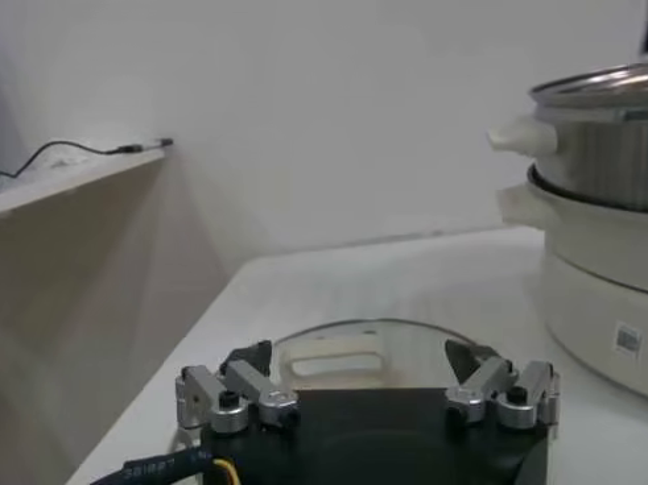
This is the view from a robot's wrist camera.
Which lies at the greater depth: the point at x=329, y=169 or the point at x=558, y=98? The point at x=329, y=169
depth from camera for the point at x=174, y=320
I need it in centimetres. 82.1 cm
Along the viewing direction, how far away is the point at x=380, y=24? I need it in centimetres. 61.0 cm
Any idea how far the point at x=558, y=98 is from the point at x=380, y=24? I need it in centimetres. 38.4 cm
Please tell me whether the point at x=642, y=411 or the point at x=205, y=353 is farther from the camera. The point at x=205, y=353
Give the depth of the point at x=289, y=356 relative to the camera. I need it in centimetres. 32.6 cm
